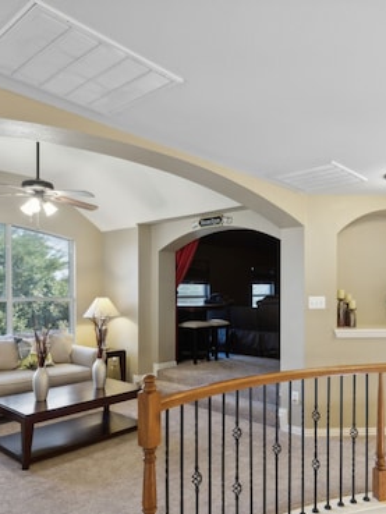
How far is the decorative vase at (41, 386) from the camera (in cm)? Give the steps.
Opposite edges: (40, 367), (40, 402)
Actual size ≈ 31.7 cm
Apparent size = 402 - 367 = 35 px
Focal length ≈ 400 px
Depth = focal length · actual size / apparent size = 400 · 31.7 / 35 = 362.3 cm
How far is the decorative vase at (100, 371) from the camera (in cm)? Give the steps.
Opposite edges: (99, 357), (99, 390)
Actual size ≈ 32.9 cm
Apparent size = 390 - 357 = 33 px
Depth = focal length · actual size / apparent size = 400 · 32.9 / 33 = 398.8 cm
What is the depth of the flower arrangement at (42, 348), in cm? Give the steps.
Opposite edges: (42, 328), (42, 368)
Actual size ≈ 35.2 cm
Apparent size = 368 - 328 = 40 px
Depth = focal length · actual size / apparent size = 400 · 35.2 / 40 = 352.0 cm
